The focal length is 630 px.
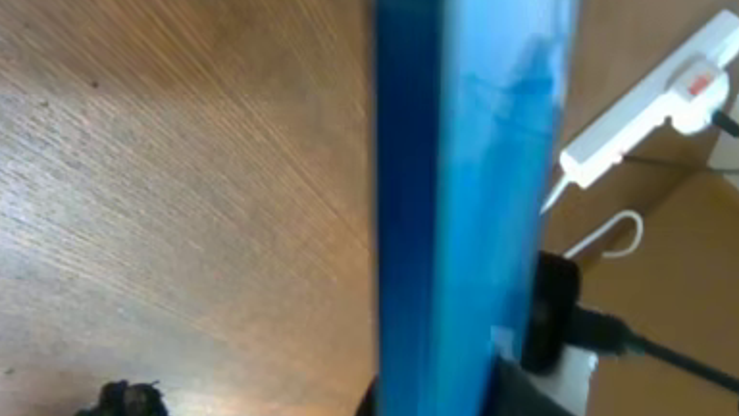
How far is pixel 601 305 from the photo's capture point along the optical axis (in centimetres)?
92.5

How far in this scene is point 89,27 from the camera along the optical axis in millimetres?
217

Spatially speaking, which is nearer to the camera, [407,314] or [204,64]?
[407,314]

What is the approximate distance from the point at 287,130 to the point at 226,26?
0.072 meters

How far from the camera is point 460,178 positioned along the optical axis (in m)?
0.068

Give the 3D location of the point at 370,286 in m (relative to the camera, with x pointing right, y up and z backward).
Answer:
(0.002, -0.061, -0.496)

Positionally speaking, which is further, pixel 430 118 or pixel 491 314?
pixel 491 314

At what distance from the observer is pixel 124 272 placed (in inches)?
12.50

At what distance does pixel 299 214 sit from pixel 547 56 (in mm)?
276

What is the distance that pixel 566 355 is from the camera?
22.6 cm

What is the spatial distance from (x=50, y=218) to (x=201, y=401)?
24.3 cm

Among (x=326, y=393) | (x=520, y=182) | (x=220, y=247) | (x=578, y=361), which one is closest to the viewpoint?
(x=520, y=182)

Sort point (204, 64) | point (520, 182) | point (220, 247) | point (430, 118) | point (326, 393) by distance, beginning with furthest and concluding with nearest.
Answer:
point (326, 393) > point (220, 247) > point (204, 64) > point (520, 182) > point (430, 118)

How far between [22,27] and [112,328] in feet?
0.603

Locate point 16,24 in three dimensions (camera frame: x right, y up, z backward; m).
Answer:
(-0.106, 0.056, -0.204)

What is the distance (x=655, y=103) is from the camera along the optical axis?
518 mm

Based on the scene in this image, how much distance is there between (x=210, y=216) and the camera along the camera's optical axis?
12.73 inches

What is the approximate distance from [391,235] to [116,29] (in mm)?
188

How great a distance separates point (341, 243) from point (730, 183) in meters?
0.788

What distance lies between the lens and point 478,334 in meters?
0.100

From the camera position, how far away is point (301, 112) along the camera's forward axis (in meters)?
0.305

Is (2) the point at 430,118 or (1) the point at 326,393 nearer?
(2) the point at 430,118

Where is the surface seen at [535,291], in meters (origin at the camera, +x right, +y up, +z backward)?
(0.060, -0.030, -0.222)
